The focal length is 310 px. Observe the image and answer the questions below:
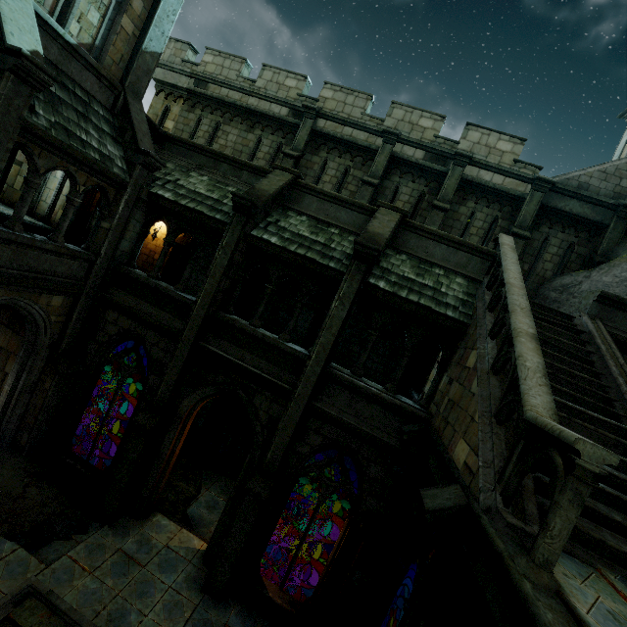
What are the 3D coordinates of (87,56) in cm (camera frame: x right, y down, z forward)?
(-565, -644, 785)

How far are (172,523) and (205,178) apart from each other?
10.6 meters

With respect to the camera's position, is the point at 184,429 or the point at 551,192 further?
the point at 551,192

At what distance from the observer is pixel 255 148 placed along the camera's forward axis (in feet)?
45.4

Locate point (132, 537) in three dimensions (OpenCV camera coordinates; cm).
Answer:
(-482, 597, 837)

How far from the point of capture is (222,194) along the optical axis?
959 centimetres

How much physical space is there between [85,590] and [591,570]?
30.1 ft

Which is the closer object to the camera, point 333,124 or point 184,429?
point 184,429

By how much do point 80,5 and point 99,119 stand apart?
2345 mm

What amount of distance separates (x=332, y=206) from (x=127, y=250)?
6386mm

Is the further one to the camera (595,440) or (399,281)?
(399,281)

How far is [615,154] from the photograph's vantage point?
19203 mm

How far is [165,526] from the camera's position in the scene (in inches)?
359

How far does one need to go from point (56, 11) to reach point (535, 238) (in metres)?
15.2

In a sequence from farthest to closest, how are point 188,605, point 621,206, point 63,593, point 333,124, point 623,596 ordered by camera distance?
point 333,124 → point 621,206 → point 188,605 → point 63,593 → point 623,596

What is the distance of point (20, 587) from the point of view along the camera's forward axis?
6.30 metres

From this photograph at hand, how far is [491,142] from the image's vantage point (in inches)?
462

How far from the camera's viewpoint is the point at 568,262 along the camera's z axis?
1122 centimetres

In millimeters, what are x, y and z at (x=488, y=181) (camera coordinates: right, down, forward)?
(6519, -4912, 11688)

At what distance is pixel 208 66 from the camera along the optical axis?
14203 mm

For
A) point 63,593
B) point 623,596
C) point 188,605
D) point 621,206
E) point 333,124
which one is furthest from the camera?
point 333,124

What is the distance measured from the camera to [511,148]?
11.6m

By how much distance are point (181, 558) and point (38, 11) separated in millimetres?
13355
